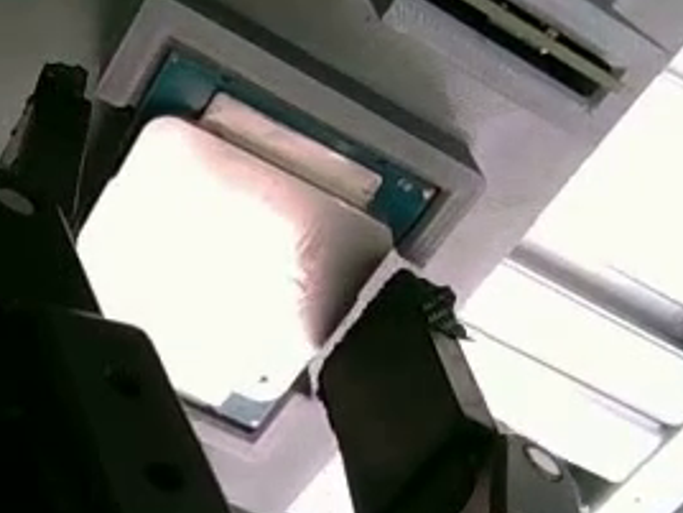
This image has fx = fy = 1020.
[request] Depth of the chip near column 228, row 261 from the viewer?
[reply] Around 15.5 cm
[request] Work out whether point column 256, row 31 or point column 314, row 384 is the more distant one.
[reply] Point column 314, row 384
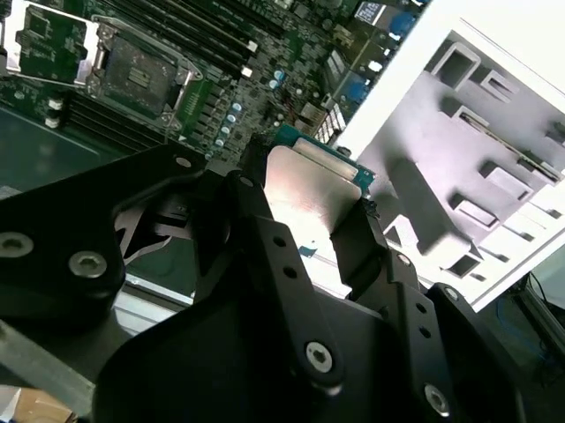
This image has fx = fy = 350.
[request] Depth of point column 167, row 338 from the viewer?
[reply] Around 6.1 cm
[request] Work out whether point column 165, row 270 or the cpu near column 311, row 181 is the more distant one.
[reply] Point column 165, row 270
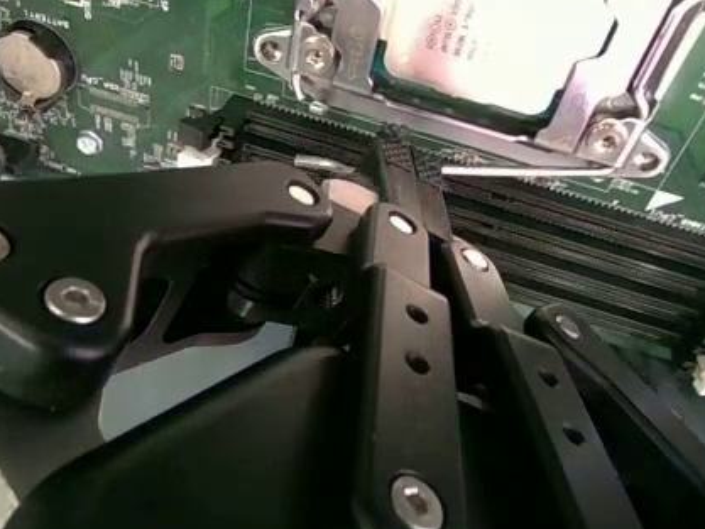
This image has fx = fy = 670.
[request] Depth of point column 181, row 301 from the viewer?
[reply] Around 9.9 cm
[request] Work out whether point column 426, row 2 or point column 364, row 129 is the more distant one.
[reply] Point column 364, row 129
